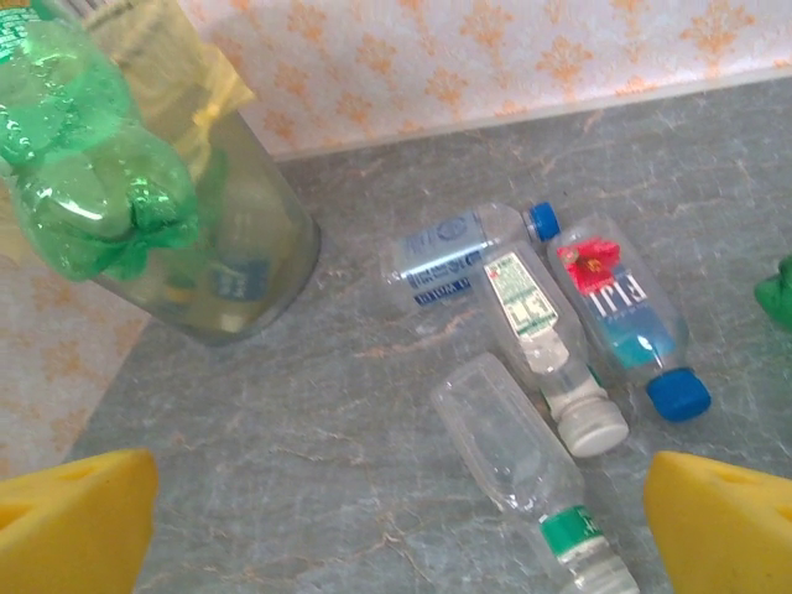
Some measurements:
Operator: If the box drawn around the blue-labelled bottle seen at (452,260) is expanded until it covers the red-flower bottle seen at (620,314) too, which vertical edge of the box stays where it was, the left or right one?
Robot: Left.
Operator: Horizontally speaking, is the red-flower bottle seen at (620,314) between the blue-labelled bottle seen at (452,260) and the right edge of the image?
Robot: Yes.
